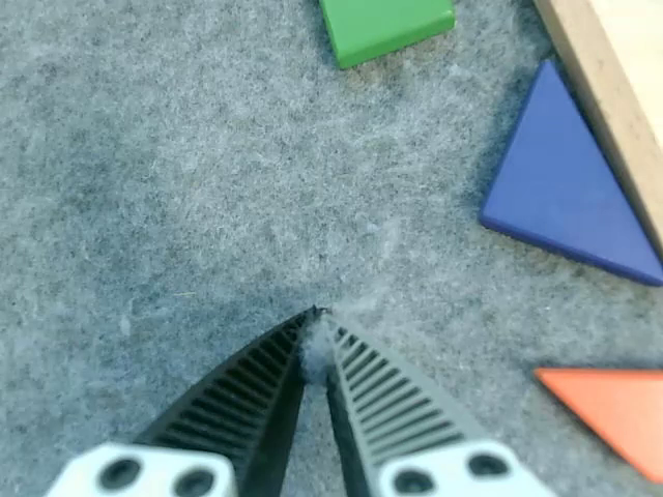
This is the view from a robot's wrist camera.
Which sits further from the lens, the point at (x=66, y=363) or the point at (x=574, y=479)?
The point at (x=66, y=363).

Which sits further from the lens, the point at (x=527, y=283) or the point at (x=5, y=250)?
The point at (x=5, y=250).

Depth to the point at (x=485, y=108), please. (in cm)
Around 13.2 centimeters.

